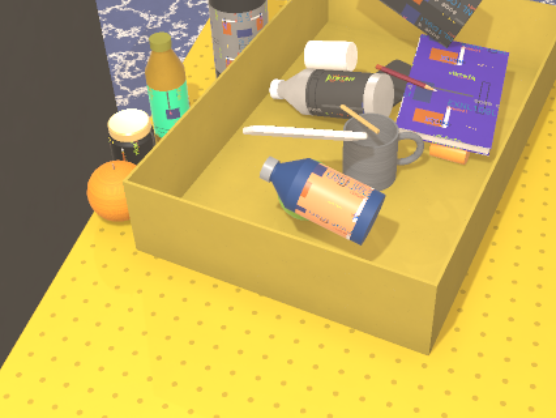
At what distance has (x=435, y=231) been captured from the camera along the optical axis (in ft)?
3.829

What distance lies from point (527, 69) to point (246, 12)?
46.6cm

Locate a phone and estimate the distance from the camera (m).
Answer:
[304,133], 1.097 m

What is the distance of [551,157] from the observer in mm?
1268

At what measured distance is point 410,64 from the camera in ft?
4.721

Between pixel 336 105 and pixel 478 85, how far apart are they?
209 mm

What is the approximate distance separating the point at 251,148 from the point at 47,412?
0.488m

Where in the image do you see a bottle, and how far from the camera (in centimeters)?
(165,85), 123.9 centimeters

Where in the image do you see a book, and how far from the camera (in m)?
(456, 94), 1.279 m

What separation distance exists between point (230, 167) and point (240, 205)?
0.264 ft

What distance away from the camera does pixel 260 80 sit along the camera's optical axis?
1.356 m

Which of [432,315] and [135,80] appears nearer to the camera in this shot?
[432,315]

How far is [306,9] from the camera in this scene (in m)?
1.437

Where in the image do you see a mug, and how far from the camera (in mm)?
[376, 160], 1186 mm

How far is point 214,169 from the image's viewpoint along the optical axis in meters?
1.273

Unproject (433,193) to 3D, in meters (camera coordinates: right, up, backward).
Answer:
(0.212, 0.021, -1.219)

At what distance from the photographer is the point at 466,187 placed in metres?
1.225

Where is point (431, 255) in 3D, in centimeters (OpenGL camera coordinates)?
(19.4, -5.8, -113.8)

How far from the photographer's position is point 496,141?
129.2 centimetres
